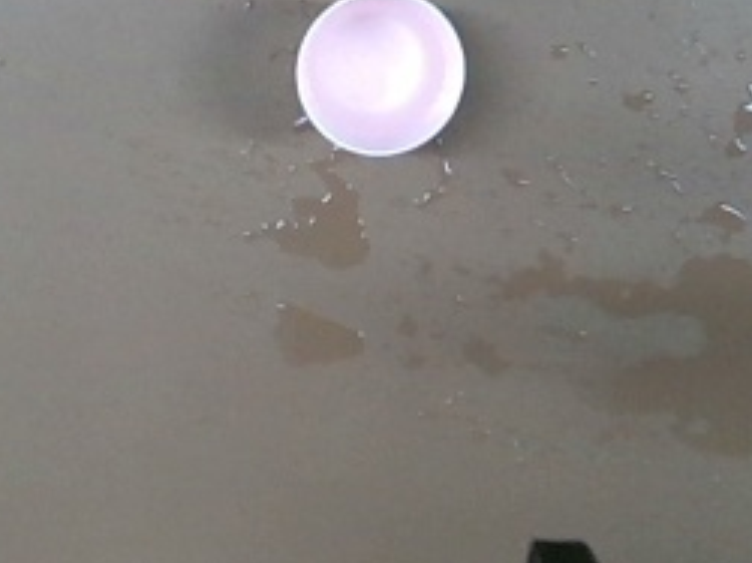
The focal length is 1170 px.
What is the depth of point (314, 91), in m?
0.56
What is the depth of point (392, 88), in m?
0.56
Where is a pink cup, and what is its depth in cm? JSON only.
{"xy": [380, 70], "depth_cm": 56.3}
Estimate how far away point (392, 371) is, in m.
0.64
